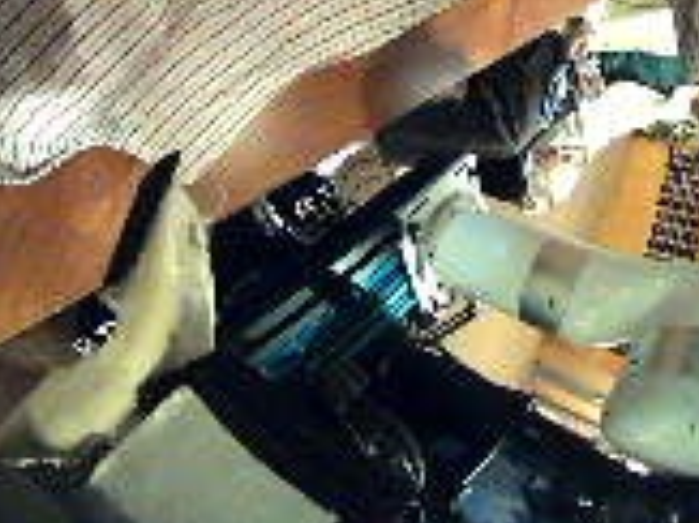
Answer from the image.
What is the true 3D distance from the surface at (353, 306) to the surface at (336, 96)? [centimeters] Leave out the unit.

22.5

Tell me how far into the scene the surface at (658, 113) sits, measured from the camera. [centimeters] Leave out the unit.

68.1

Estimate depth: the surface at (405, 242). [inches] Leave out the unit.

13.6

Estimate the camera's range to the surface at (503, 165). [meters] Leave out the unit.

0.806

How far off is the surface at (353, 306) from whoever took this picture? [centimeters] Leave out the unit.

34.6

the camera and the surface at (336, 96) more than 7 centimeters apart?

Yes.

